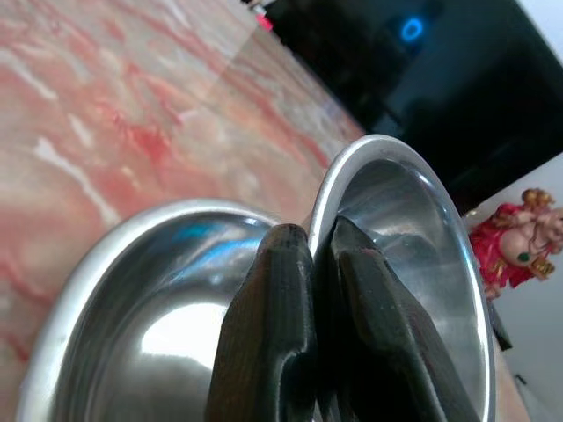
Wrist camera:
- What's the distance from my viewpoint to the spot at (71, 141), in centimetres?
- 18.9 centimetres, roughly.
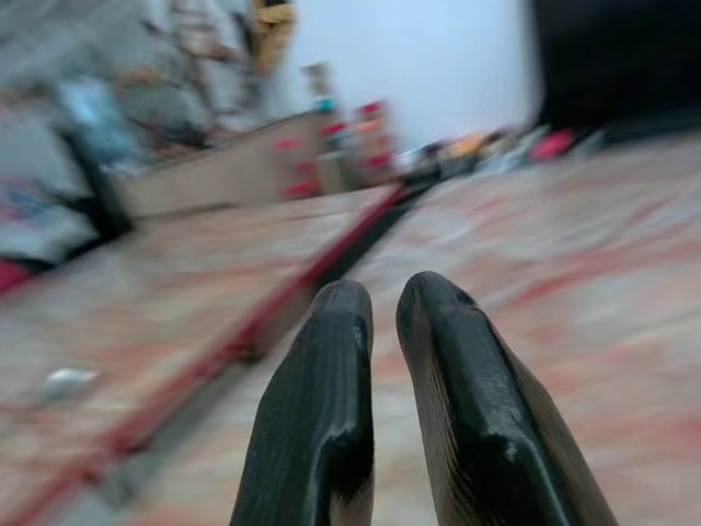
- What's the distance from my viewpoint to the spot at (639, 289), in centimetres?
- 37.1 centimetres, roughly.
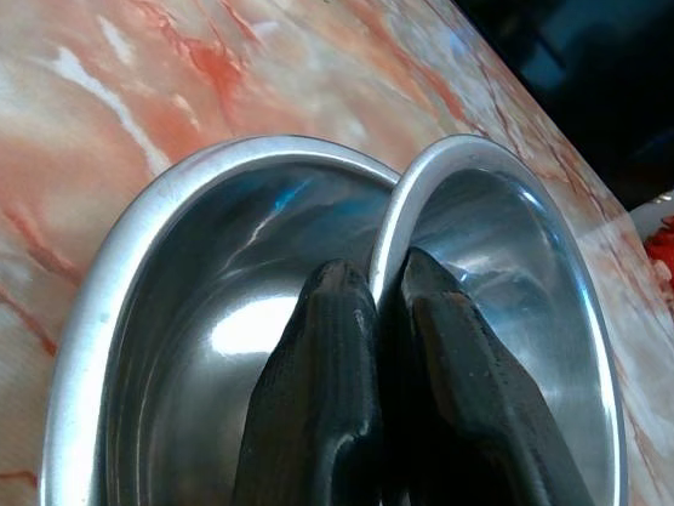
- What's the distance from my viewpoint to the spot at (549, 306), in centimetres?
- 16.7 centimetres, roughly.
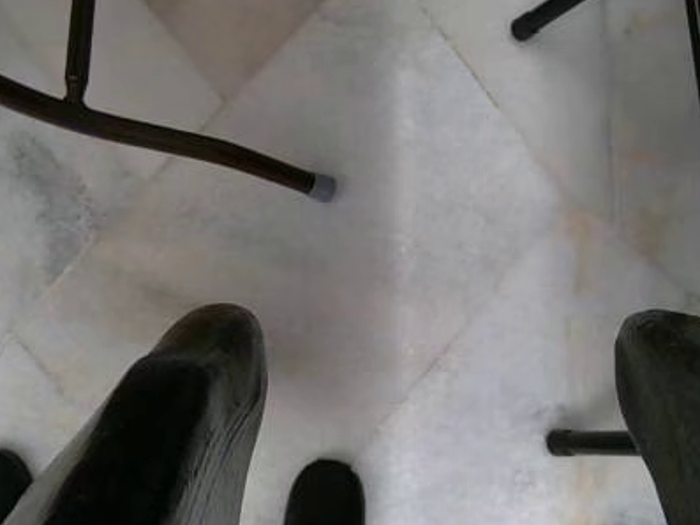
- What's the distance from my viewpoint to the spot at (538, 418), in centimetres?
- 64.1 centimetres, roughly.
